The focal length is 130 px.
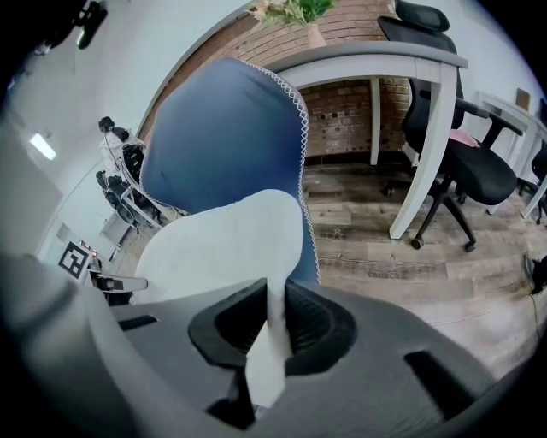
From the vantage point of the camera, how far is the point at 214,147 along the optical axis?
242 millimetres

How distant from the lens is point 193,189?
0.315 meters

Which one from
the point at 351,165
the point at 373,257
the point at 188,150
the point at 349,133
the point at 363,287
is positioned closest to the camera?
the point at 188,150

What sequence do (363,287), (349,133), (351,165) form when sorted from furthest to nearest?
(351,165), (349,133), (363,287)

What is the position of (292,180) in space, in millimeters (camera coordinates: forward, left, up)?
(283, -39, 81)

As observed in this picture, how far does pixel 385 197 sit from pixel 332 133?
635 mm

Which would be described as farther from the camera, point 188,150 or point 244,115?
point 188,150

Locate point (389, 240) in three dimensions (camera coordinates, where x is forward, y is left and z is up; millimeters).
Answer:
(539, -592, -129)

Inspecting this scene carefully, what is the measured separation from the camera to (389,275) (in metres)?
0.453

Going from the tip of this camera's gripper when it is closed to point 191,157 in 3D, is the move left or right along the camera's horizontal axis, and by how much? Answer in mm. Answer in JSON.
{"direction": "left", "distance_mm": 190}

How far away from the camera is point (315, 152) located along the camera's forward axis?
1.079m

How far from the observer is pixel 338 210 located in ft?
2.543

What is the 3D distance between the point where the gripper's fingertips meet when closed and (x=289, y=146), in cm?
21.2

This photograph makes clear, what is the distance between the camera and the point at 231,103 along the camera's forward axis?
193 millimetres

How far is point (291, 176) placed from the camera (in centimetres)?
27.6

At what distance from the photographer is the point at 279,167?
25.5cm

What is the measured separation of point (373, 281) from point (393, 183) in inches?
23.83

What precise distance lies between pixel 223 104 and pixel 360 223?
796 millimetres

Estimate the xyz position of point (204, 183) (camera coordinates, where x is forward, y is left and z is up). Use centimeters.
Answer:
(30.1, 18.1, 8.3)

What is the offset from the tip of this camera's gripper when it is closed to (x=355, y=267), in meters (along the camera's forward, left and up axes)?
(0.437, -0.391, -0.194)

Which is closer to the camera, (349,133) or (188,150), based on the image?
(188,150)

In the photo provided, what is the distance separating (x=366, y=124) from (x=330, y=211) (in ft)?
2.441

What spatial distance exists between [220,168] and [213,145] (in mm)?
55

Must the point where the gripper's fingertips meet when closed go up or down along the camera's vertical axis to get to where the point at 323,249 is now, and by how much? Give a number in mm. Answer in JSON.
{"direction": "down", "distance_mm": 127}

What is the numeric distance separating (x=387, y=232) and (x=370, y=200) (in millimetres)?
243

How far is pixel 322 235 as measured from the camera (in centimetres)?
71.3

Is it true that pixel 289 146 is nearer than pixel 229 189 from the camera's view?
Yes
